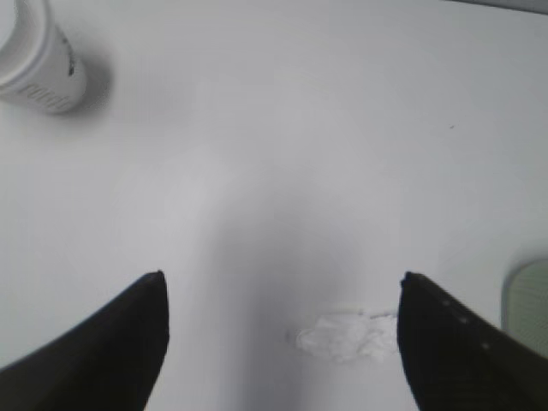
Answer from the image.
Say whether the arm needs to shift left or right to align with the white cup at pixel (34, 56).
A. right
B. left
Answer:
B
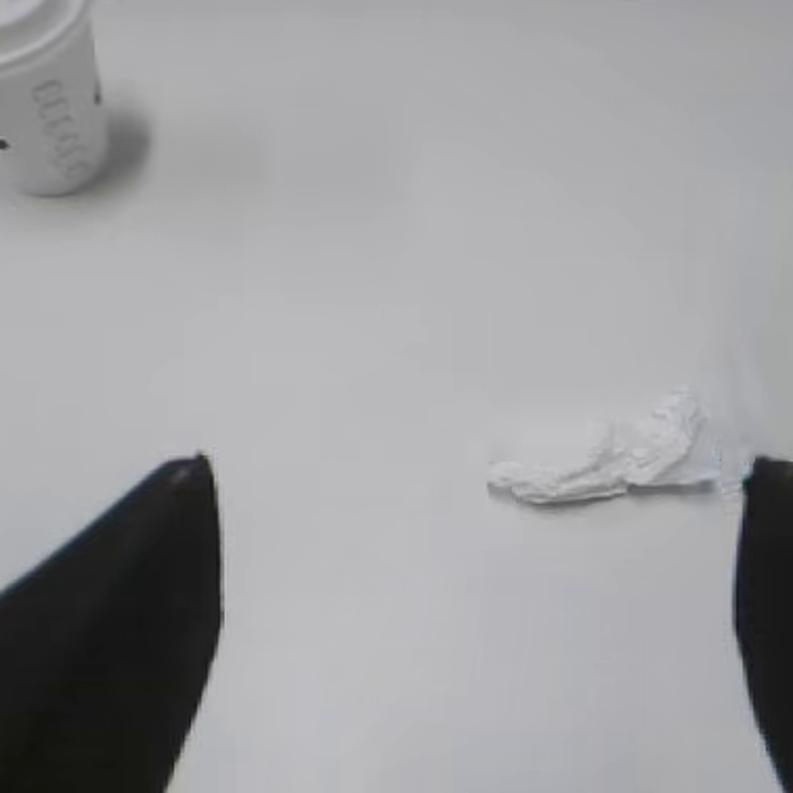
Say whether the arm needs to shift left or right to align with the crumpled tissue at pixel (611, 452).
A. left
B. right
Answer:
B
